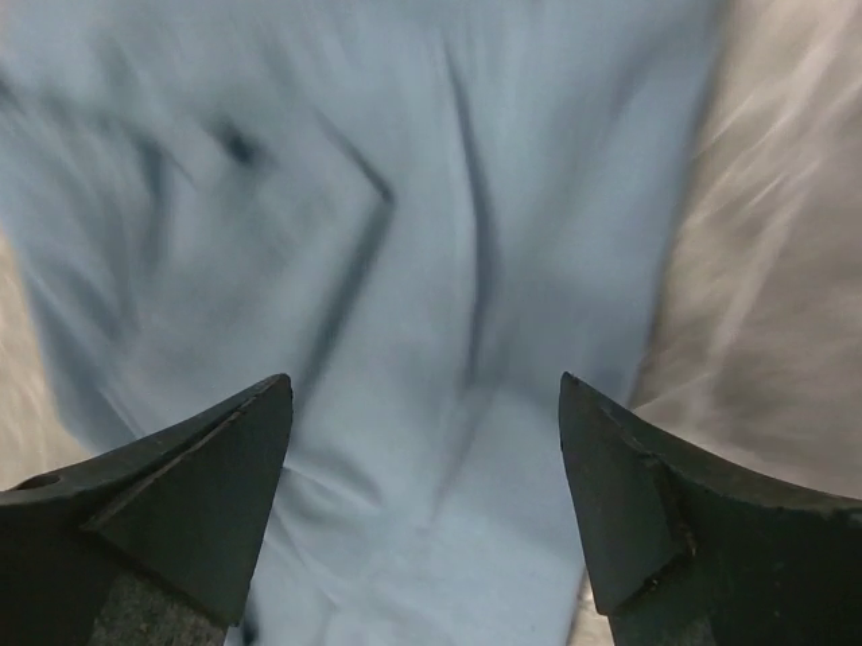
- How far away is the cloth at (406,205) from the hand's fingertips? [centimetres] No need to be exact.
- 7 centimeters
